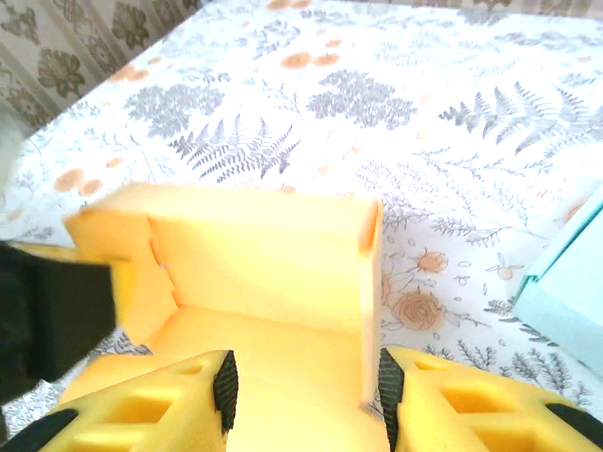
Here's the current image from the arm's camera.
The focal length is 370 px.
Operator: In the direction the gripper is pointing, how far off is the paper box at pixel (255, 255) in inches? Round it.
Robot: ~4 inches
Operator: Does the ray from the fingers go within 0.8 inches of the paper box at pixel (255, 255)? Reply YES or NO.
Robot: NO
